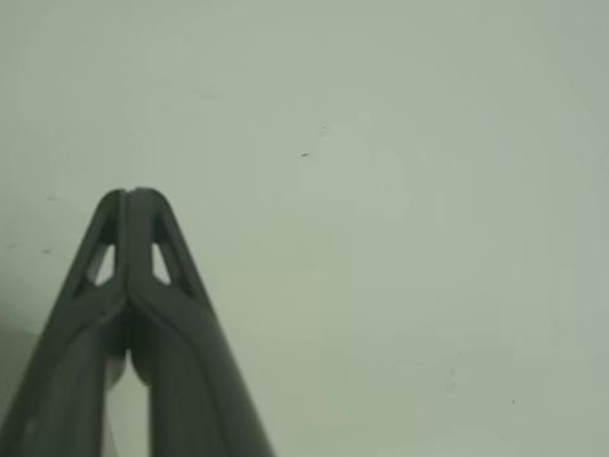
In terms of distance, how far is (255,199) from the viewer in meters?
0.747

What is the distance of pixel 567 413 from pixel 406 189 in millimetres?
502

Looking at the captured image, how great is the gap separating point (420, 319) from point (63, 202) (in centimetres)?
51.1

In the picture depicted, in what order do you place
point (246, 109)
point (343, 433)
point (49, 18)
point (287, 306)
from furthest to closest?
point (343, 433)
point (287, 306)
point (246, 109)
point (49, 18)

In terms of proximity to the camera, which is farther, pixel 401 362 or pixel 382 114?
pixel 401 362

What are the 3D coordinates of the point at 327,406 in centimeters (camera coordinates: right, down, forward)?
(3.2, 27.0, 97.0)

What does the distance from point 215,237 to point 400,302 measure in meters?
0.272

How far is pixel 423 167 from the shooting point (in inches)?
29.86

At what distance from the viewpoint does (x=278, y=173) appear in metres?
0.730

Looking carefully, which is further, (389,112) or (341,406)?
(341,406)

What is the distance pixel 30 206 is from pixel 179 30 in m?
0.293

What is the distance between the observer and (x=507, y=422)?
104.3 centimetres

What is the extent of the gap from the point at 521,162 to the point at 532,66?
119mm

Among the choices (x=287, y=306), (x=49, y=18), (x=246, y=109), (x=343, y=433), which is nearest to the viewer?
(x=49, y=18)

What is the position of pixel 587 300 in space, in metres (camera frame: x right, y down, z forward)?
(0.361, 0.093, 0.913)

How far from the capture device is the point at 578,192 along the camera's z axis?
0.810m

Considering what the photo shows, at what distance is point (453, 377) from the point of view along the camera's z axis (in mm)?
966

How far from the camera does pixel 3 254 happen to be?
0.725 metres

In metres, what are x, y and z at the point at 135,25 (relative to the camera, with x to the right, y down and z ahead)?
(-0.168, -0.212, 0.586)

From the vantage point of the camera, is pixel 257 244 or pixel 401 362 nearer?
pixel 257 244

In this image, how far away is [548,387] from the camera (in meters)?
1.004

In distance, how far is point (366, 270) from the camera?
838 millimetres

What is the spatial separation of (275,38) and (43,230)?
37.4 centimetres
